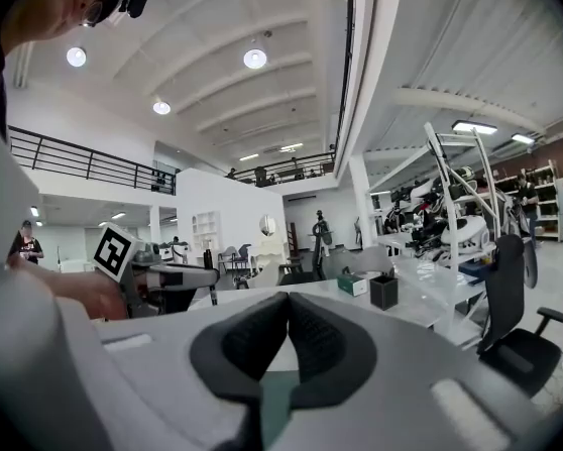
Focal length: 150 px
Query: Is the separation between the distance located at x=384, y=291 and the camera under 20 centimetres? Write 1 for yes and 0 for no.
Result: 0
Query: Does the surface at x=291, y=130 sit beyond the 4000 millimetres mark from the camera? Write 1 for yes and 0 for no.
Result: 1
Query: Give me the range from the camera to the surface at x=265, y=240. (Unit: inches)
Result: 163.5 inches
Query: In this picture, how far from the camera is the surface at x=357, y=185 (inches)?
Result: 109.0 inches
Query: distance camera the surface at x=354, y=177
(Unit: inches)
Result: 110.6 inches
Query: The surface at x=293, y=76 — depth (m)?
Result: 3.942 metres
